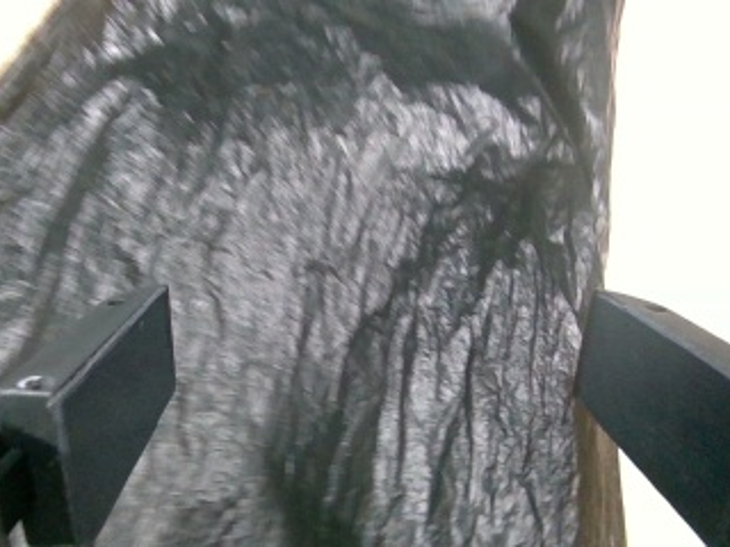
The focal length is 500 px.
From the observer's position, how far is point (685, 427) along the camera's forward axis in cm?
7.7

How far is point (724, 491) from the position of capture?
0.233ft

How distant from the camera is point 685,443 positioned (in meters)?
0.077

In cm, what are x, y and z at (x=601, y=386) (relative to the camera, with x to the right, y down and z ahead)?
(4.4, 2.1, 9.6)

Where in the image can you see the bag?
(357, 260)

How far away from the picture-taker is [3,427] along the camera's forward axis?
0.192 feet

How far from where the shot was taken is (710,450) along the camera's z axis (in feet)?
0.240

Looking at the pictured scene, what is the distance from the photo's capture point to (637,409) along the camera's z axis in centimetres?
8.7

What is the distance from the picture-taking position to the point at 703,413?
0.074 meters

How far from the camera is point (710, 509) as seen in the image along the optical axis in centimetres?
7.3
